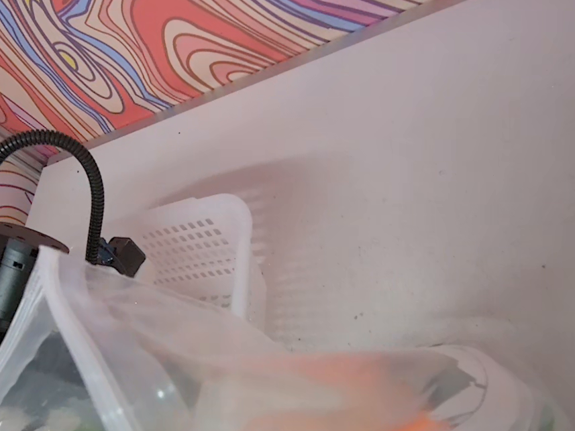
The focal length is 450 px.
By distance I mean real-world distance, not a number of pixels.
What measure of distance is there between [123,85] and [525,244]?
1.856ft

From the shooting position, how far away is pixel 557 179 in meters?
0.401

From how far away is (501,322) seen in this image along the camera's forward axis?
1.207 feet

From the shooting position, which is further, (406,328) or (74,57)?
(74,57)

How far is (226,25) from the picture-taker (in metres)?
0.597

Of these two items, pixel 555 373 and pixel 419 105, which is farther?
pixel 419 105

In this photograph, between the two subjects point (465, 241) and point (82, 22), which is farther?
point (82, 22)

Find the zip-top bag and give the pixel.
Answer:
(251, 403)

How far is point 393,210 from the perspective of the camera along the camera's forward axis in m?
0.447

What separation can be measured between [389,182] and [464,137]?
2.67 inches

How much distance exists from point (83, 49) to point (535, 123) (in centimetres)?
55.7

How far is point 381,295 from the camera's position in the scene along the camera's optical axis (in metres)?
0.413

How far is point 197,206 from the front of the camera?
16.45 inches

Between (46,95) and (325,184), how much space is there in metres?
0.521

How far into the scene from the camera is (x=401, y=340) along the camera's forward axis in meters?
0.390

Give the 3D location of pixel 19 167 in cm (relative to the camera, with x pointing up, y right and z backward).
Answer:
(9.4, -53.1, -81.2)

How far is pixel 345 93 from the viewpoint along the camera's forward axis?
0.539 meters

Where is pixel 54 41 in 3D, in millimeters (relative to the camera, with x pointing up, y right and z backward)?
(242, -341, -623)
